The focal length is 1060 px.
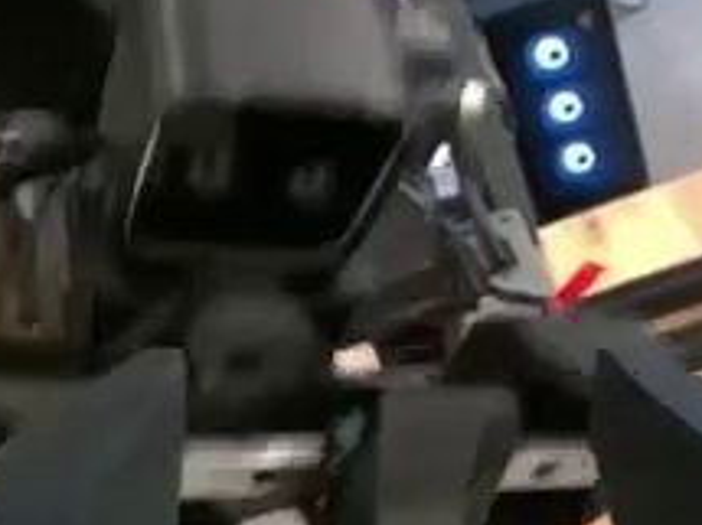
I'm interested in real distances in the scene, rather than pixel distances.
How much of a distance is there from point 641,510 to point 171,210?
100mm

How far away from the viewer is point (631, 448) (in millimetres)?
102

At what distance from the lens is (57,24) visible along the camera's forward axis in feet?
0.702

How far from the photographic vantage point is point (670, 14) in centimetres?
290.5

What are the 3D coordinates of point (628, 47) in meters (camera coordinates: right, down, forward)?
(0.735, -0.575, 2.837)

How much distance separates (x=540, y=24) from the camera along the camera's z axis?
2.022 meters

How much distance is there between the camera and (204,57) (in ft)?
0.536

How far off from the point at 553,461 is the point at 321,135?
3.42 inches

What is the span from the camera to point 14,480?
2.94 inches

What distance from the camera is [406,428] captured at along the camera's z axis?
0.611ft

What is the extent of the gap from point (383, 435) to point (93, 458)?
0.363 ft

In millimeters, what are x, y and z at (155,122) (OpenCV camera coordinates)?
(-31, -22, 164)

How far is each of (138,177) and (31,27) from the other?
0.062 m

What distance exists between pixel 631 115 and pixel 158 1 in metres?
2.071

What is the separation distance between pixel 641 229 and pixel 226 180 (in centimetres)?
58.7

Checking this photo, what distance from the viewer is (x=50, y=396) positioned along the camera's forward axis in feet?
0.568

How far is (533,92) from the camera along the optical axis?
6.887ft

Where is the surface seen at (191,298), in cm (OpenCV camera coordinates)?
(-2.9, 0.6, 18.8)
